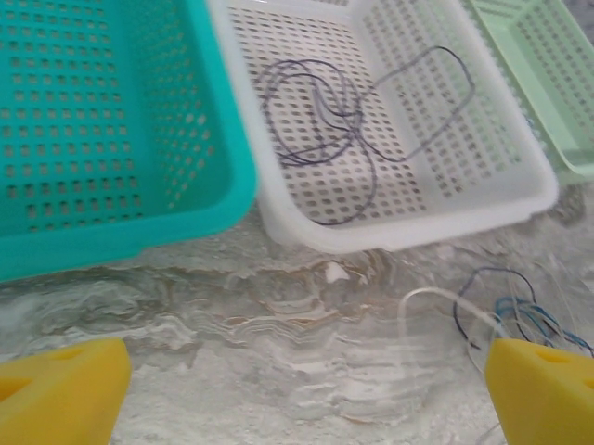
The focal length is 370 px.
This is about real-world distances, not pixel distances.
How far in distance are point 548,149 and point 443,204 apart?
133 mm

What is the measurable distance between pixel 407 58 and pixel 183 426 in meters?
0.401

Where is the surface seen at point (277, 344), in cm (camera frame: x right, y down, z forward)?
(-1.8, 8.8, 26.5)

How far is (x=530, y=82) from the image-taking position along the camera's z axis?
58.8 centimetres

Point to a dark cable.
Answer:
[320,121]

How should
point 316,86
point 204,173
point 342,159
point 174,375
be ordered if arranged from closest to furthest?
point 204,173, point 174,375, point 342,159, point 316,86

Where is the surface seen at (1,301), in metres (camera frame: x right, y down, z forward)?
(-0.175, 0.046, 0.210)

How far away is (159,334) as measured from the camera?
9.31 inches

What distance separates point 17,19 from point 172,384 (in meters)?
0.296

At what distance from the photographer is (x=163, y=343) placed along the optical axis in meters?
0.235

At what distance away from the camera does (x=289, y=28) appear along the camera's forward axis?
0.399 metres

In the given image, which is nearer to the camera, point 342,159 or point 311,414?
point 311,414

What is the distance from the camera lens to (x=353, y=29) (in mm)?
444

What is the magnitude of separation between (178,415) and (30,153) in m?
0.199

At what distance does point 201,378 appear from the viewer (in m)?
0.236

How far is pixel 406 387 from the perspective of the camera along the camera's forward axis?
293 mm

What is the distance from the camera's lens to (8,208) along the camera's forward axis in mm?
227

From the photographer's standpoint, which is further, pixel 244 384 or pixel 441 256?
pixel 441 256
